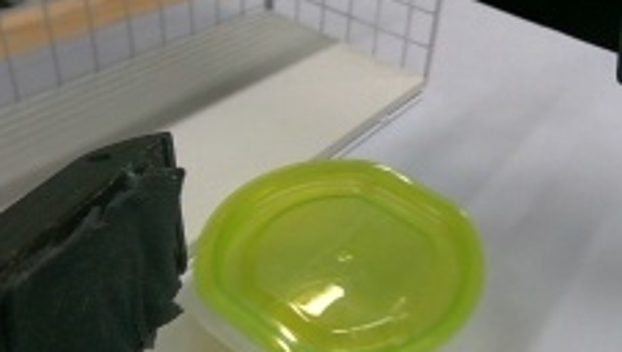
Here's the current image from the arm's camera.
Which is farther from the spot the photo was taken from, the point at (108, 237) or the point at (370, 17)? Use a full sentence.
Given the point at (108, 237) and the point at (370, 17), the farther one from the lens is the point at (370, 17).
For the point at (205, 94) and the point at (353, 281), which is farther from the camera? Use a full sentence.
Given the point at (205, 94) and the point at (353, 281), the farther one from the lens is the point at (205, 94).
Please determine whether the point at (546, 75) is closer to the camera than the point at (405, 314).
no
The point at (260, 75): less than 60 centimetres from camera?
yes
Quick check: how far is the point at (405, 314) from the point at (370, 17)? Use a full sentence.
The vector from the point at (405, 314) to the point at (370, 17) has a length of 37.2 centimetres.
